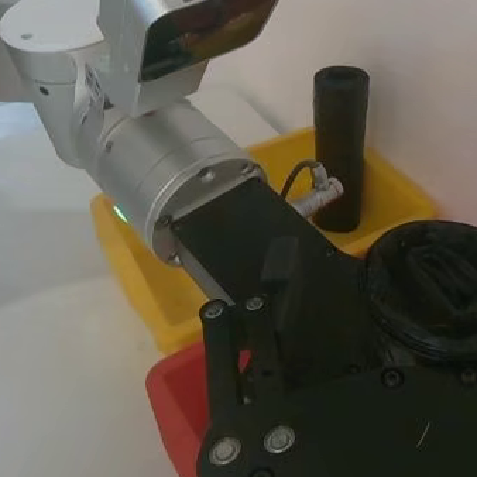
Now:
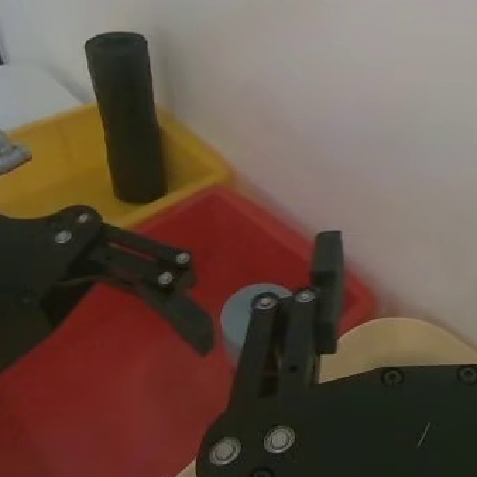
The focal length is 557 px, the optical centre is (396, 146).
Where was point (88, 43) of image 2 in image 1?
[316, 75]
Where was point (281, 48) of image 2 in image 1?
out of view
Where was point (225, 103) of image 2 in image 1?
[439, 142]
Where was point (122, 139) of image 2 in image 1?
[333, 169]
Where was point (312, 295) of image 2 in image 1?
on the gripper
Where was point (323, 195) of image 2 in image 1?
out of view
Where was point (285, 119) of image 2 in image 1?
out of view
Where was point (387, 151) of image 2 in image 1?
out of view
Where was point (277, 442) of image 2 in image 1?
on the gripper
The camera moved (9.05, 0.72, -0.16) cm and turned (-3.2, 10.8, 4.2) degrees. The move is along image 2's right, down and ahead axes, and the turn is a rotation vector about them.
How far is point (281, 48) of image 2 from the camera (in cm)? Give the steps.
Match in image 1: out of view, so can't triangulate
Estimated depth ≈ 38.4 cm
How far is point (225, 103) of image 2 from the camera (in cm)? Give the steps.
Match in image 1: (439, 142)
Lens distortion: small
Corrected for the turn = (439, 142) rotated by (3.2, -10.8, -4.2) degrees = (332, 111)
Disparity in x = 332 - 225 = 107 px
Pixels from centre = 332 - 396 = -64 px
Depth = (focal length · move right - pixels from centre · move ahead) / disparity = (557 · 9.05 - (-64) · (-0.16)) / 107 = (5040.85 - 10.24) / 107 = 5030.61 / 107 = 47.0 cm
